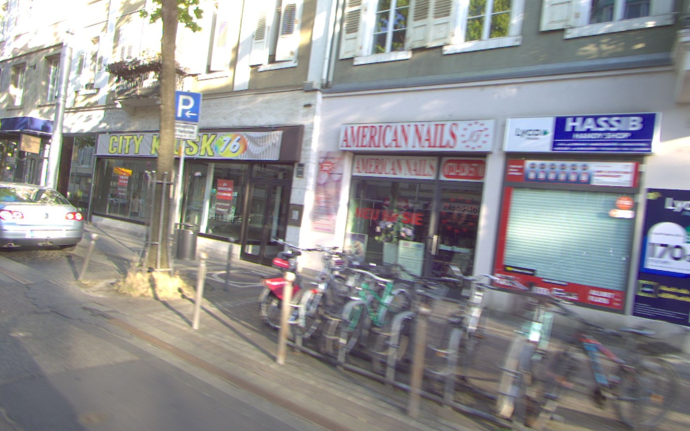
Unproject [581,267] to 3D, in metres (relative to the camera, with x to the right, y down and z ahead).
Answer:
(4.09, 0.86, 6.84)

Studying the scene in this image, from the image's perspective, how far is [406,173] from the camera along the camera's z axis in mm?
9141

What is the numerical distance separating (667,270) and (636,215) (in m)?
0.93

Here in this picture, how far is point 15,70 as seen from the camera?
22860 millimetres

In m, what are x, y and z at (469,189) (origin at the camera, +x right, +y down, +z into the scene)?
(2.56, -0.51, 8.28)

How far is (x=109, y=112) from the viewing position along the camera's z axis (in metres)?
16.1

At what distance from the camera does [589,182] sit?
6.79 meters

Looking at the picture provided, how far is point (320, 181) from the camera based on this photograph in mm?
10226

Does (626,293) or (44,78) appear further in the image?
(44,78)

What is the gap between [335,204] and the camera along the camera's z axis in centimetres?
990

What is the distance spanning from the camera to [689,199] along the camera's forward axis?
6012 mm

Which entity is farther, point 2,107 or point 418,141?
point 2,107

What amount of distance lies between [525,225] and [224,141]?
839 cm

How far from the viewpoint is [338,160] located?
9.92 meters

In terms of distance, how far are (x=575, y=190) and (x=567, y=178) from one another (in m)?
0.24

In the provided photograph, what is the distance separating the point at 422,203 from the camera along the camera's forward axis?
1477cm

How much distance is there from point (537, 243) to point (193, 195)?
11.3 metres

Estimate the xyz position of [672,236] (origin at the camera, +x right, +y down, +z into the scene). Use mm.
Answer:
(5092, 308, 6109)

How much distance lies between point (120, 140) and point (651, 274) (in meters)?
16.2

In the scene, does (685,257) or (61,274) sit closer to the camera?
(685,257)

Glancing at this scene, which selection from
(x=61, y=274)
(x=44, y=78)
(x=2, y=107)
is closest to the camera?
(x=61, y=274)

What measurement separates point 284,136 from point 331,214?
2307 millimetres

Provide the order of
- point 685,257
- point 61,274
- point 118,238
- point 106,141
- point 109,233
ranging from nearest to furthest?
point 685,257 → point 61,274 → point 118,238 → point 109,233 → point 106,141
